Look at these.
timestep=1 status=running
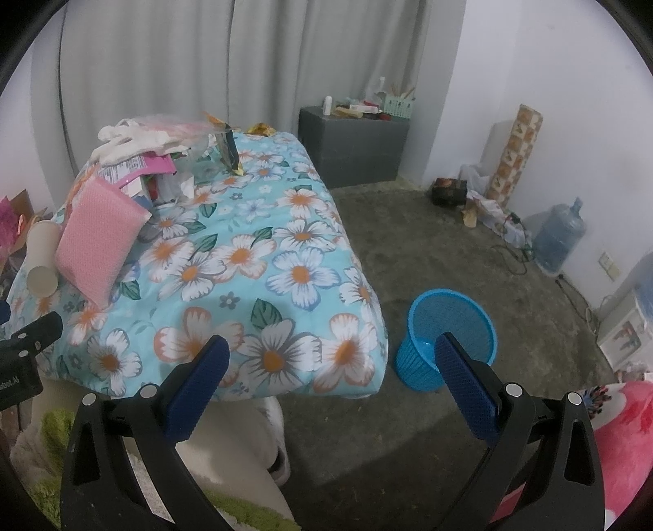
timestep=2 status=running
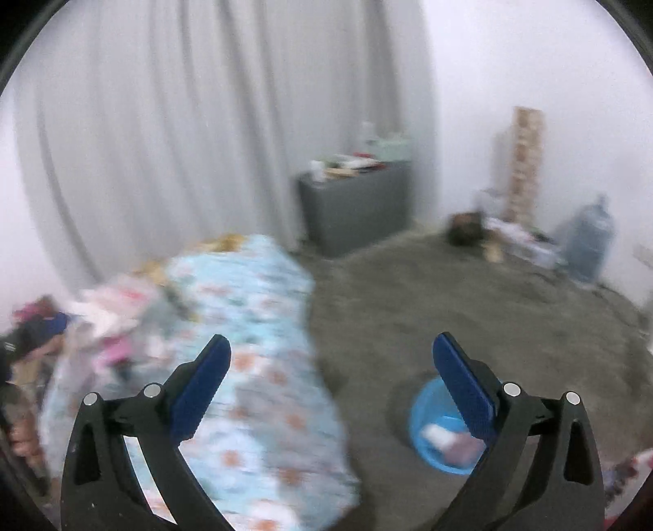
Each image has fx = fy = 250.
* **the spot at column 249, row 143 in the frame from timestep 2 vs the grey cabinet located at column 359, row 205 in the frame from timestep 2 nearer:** the spot at column 249, row 143 in the frame from timestep 2
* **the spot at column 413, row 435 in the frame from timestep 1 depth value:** 55.0 centimeters
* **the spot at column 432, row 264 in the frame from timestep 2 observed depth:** 117.0 centimeters
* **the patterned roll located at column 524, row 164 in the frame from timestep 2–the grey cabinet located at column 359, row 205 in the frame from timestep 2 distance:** 100.7 centimeters
